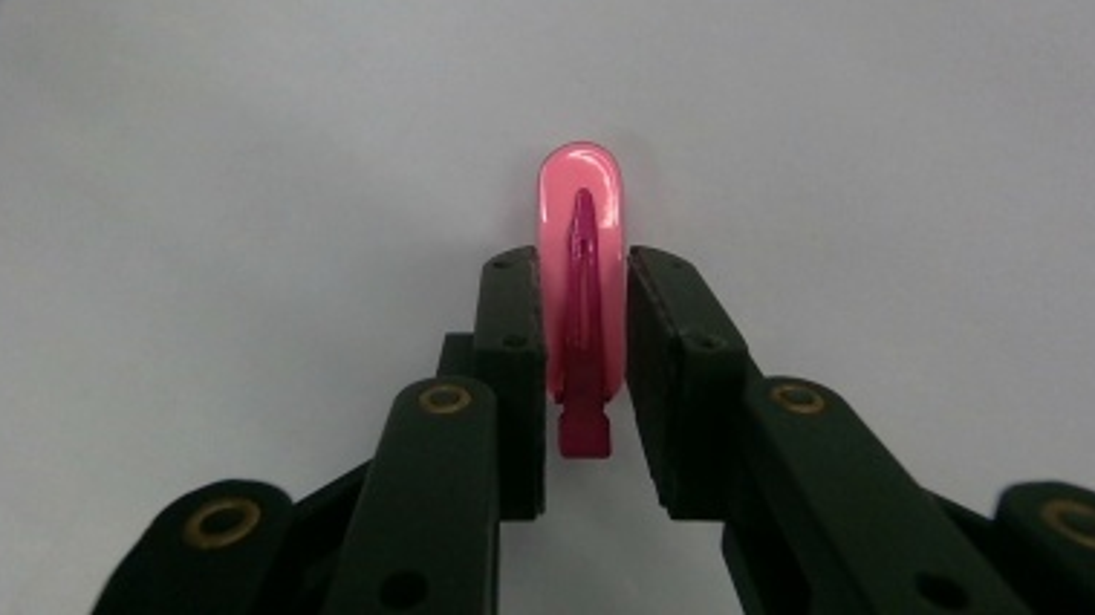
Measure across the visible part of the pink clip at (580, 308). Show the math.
Actual size ≈ 4.7 cm
Edges: (580, 142), (580, 457)
Apparent size = 457 − 142 = 315 px
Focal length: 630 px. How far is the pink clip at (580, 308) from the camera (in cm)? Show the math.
Depth = focal length × actual size ÷ apparent size = 630 × 4.7 ÷ 315 = 9.4 cm
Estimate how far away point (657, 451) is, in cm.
8.2
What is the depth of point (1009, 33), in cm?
11.8
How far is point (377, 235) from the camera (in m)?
0.12
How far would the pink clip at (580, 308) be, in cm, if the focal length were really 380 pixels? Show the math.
Depth = focal length × actual size ÷ apparent size = 380 × 4.7 ÷ 315 = 5.7 cm
